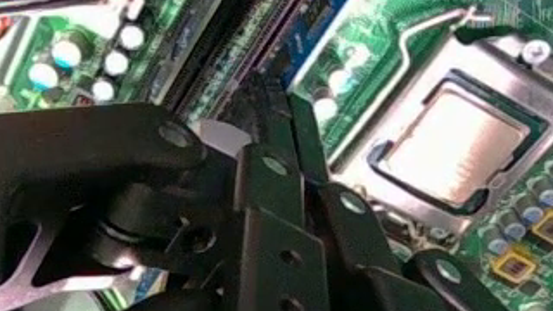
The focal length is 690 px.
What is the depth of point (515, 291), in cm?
23.1
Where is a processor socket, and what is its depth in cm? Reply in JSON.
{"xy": [457, 128], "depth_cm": 19.1}
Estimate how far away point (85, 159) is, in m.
0.100
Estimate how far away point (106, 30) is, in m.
0.162
